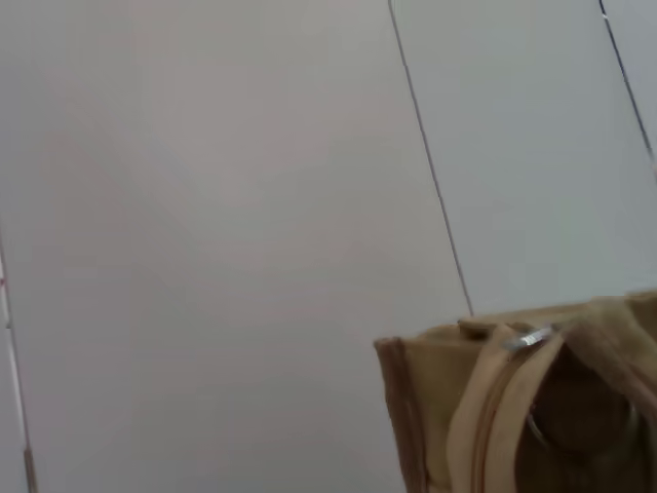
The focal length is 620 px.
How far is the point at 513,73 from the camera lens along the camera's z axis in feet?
2.481

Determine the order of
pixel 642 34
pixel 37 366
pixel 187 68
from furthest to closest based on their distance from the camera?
pixel 642 34 → pixel 187 68 → pixel 37 366

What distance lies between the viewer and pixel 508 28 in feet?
2.515

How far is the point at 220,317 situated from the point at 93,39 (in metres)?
0.242

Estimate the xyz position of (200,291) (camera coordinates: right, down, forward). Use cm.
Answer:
(-9.6, 3.3, 49.6)

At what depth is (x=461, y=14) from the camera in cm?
72.7

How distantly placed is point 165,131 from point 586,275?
0.525 metres

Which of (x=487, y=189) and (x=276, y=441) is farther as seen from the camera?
(x=487, y=189)

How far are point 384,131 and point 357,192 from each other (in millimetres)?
78

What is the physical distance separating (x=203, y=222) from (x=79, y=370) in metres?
0.148

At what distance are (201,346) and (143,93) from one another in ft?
0.689

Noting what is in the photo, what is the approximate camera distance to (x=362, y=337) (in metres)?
0.564

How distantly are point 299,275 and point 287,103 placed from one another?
0.535 ft

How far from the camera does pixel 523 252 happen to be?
707 millimetres

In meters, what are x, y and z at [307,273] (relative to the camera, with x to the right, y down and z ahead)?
(-0.013, 0.022, 0.551)

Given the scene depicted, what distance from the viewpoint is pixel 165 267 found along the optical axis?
1.595ft

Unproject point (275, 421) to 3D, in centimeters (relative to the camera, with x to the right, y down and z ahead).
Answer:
(-3.7, 13.9, 50.4)

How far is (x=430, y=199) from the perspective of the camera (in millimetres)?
645

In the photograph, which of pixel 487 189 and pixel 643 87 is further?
pixel 643 87

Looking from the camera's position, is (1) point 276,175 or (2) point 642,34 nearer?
(1) point 276,175

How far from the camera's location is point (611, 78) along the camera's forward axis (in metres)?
0.866

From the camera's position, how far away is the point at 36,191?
0.450m

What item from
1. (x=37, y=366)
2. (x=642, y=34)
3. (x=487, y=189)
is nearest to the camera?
(x=37, y=366)
